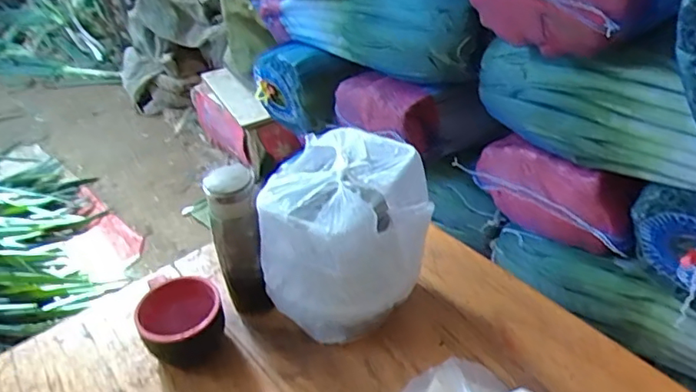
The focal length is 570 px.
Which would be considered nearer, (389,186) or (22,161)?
(389,186)

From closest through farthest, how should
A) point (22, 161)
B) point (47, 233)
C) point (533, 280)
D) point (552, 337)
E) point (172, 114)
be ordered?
point (552, 337)
point (533, 280)
point (47, 233)
point (22, 161)
point (172, 114)

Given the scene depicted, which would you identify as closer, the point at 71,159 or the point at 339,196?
the point at 339,196

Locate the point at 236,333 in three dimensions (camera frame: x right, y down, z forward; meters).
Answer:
(-0.136, 0.168, 0.699)

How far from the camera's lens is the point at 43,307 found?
4.749 feet

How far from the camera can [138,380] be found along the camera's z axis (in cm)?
66.4

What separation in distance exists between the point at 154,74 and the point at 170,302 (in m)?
1.651

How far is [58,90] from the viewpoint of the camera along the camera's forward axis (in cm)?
251.2

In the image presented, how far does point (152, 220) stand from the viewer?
171.4 cm

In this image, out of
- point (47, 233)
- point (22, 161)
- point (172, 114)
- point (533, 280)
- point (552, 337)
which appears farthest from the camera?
point (172, 114)

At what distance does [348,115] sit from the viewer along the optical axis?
4.248ft

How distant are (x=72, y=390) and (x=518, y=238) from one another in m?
0.801

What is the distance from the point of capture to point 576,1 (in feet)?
2.515

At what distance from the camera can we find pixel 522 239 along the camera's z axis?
110.5 cm

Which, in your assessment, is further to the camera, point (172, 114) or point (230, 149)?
point (172, 114)

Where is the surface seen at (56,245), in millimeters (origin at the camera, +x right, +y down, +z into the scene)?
(-821, 140, 1619)

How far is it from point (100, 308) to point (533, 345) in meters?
0.542

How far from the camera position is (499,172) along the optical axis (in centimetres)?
107.6

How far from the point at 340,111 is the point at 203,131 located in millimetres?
937

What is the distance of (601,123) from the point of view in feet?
2.905

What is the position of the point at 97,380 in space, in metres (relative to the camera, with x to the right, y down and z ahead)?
(-0.288, 0.212, 0.661)

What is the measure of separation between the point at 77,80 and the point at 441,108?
2024mm

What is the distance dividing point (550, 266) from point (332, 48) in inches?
26.68
